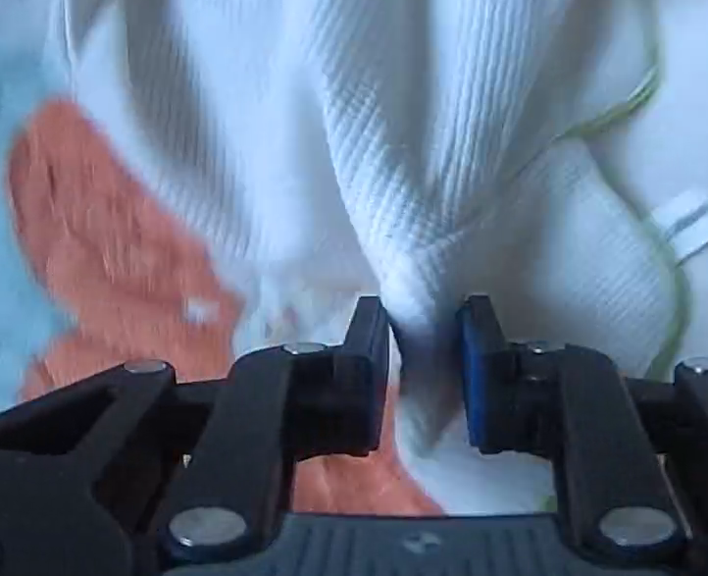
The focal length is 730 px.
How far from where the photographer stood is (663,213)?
172 millimetres

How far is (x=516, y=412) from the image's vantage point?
0.329 ft

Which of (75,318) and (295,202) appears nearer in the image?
(295,202)

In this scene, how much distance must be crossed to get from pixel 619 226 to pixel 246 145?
89mm

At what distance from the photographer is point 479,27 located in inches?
6.51

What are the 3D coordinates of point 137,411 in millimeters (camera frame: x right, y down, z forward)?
(-27, 16, 89)

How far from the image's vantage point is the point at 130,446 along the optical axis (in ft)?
0.26

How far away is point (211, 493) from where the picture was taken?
0.07 m

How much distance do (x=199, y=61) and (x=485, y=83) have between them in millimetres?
71

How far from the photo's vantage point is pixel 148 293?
0.619ft

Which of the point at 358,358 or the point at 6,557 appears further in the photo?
the point at 358,358

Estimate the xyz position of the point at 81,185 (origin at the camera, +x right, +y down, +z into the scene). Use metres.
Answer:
(-0.076, -0.026, 0.196)

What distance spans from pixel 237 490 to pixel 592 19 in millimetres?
163

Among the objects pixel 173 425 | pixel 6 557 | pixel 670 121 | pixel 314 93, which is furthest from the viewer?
pixel 670 121

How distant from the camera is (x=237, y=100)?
0.556ft

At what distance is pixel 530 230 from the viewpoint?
16.2 cm

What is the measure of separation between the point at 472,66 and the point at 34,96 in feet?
0.43

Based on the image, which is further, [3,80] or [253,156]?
[3,80]

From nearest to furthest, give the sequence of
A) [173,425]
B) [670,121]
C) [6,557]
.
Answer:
[6,557] < [173,425] < [670,121]

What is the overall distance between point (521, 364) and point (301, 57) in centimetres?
8.9

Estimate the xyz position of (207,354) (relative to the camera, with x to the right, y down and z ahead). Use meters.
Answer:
(-0.037, 0.017, 0.184)

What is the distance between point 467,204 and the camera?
150 millimetres

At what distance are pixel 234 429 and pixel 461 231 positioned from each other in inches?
3.09
